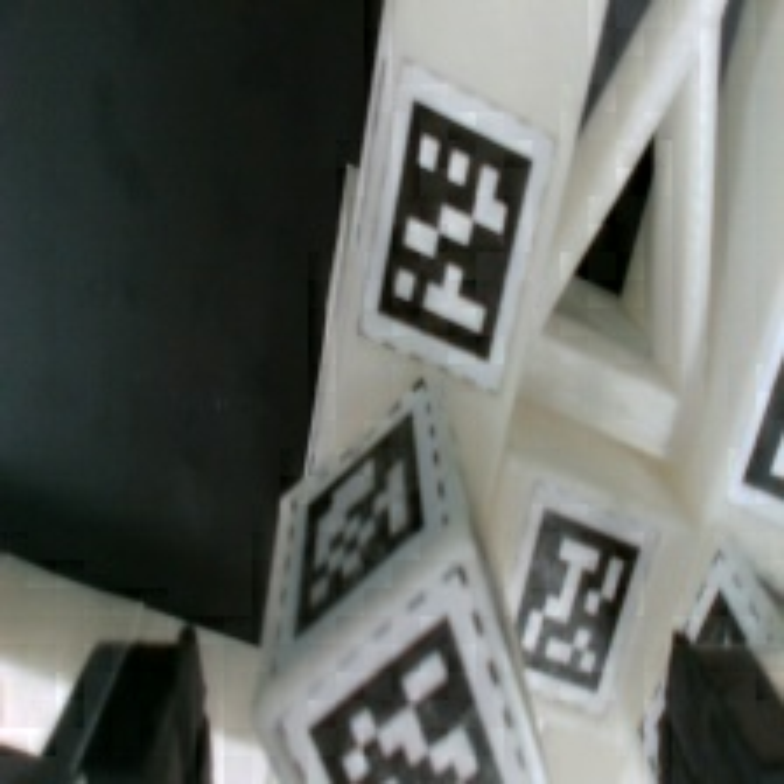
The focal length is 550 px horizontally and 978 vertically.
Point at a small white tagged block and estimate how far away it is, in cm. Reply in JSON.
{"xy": [446, 246], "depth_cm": 8.8}
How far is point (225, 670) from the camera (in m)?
0.213
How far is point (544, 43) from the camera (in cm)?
8.3
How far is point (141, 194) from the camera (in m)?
0.181
